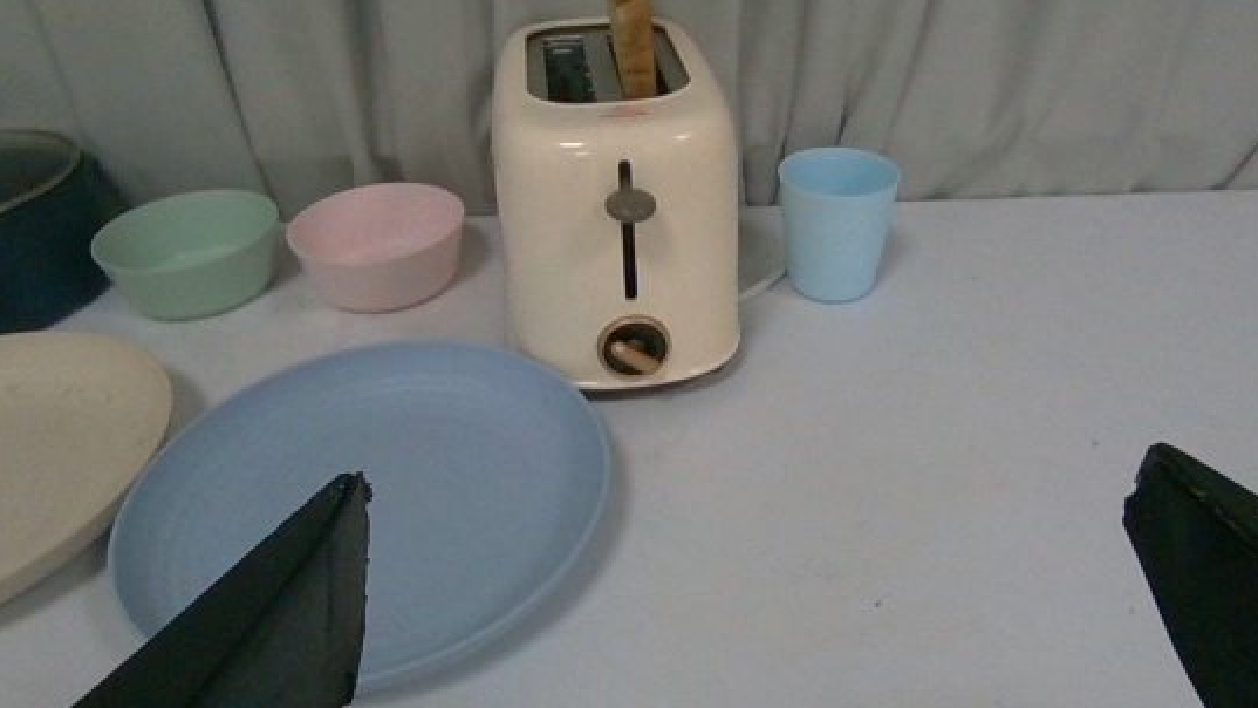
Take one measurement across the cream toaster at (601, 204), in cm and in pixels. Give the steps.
Physical span ≈ 12.7 cm
Endpoints: (498, 206), (737, 203)
Span in the image = √((737 − 498)² + (206 − 203)²) = 239 px
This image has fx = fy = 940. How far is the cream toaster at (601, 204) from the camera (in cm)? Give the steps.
Distance from the camera = focal length × physical span ÷ span in the image = 940 × 12.7 ÷ 239 = 49.9 cm
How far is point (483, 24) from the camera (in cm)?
63.5
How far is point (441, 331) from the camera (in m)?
0.599
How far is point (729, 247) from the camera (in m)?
0.511
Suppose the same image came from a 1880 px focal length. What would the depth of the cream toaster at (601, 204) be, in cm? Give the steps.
Distance from the camera = focal length × physical span ÷ span in the image = 1880 × 12.7 ÷ 239 = 99.9 cm
